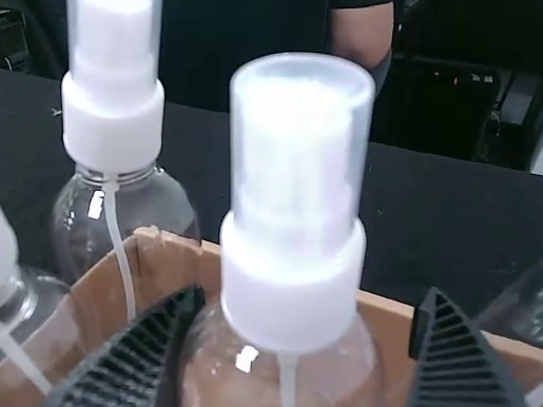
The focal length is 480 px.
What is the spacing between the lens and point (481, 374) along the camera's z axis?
9.3 cm

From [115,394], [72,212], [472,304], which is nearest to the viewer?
[115,394]

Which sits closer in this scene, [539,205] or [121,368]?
[121,368]

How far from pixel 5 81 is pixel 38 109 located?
5.3cm

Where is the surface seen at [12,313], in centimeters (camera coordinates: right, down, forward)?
(-4.8, 2.1, 8.7)

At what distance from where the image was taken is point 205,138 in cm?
29.6

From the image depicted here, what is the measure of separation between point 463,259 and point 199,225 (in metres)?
0.128

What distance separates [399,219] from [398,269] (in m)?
0.035

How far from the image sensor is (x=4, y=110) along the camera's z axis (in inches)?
12.24

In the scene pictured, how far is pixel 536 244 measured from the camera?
245mm

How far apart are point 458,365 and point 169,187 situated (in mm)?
81

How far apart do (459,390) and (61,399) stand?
0.238ft

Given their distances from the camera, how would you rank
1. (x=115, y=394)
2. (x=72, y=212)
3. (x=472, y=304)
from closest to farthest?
(x=115, y=394) < (x=72, y=212) < (x=472, y=304)

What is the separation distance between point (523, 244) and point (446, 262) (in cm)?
4.5

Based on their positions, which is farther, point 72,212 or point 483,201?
point 483,201

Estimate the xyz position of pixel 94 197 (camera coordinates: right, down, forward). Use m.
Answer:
(-0.045, -0.001, 0.119)

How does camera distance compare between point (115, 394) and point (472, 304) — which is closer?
point (115, 394)

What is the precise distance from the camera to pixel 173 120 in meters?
0.310

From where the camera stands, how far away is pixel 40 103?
1.051 ft

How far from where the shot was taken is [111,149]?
0.108m

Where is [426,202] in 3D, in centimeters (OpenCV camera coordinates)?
(8.4, 0.0, 26.4)

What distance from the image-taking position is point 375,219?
0.251 meters

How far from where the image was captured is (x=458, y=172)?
11.25 inches
